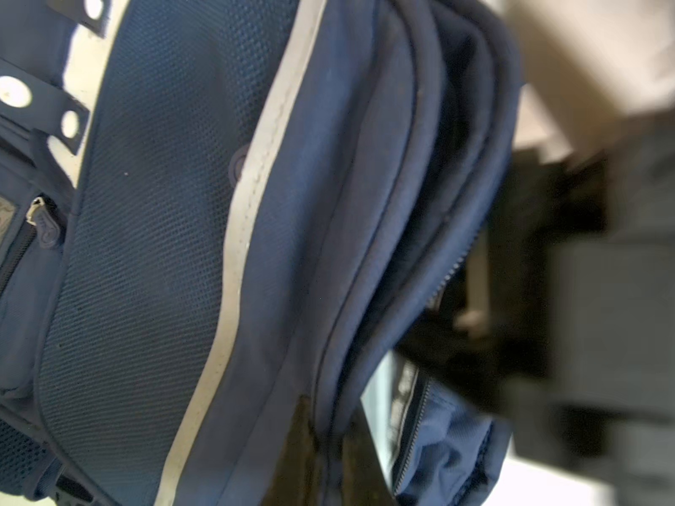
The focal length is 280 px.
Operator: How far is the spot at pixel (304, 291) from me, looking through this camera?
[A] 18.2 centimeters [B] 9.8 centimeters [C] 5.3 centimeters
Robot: [B]
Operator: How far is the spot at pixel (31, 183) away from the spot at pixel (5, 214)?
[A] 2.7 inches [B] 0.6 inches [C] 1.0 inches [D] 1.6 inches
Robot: [C]
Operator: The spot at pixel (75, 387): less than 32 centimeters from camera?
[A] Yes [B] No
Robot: [A]
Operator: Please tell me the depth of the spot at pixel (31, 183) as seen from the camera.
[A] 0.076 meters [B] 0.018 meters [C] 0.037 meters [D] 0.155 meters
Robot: [D]
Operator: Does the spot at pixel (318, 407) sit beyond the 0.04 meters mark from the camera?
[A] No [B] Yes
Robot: [B]
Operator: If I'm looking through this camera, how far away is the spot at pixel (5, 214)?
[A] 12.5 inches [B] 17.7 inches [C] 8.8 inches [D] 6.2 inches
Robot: [D]
